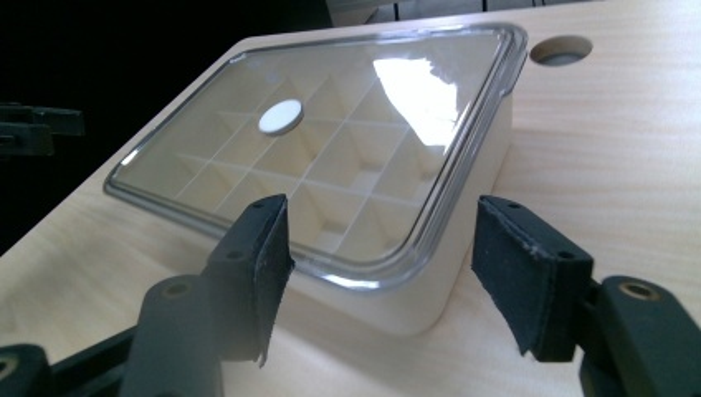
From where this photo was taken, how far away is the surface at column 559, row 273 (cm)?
about 6.7 cm
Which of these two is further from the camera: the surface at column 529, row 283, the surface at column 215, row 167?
the surface at column 215, row 167
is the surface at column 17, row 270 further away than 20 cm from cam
yes
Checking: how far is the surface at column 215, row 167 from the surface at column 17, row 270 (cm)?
about 31.9 cm
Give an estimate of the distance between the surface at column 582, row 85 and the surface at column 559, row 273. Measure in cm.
about 28.5 cm
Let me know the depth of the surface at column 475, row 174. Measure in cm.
about 20.1 cm
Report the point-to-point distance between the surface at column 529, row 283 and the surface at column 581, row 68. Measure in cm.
about 30.2 cm
